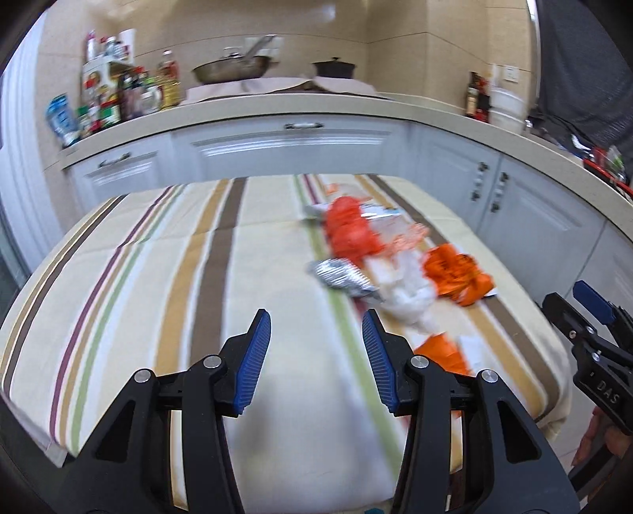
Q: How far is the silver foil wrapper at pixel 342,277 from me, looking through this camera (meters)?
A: 0.227
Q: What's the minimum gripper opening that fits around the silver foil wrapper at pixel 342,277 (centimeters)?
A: 2.8
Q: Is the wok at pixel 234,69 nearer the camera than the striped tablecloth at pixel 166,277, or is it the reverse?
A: striped tablecloth
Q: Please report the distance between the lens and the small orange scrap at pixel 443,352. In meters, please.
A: 0.130
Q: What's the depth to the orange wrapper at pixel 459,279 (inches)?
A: 8.4
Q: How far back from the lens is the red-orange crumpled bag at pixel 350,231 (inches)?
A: 9.4
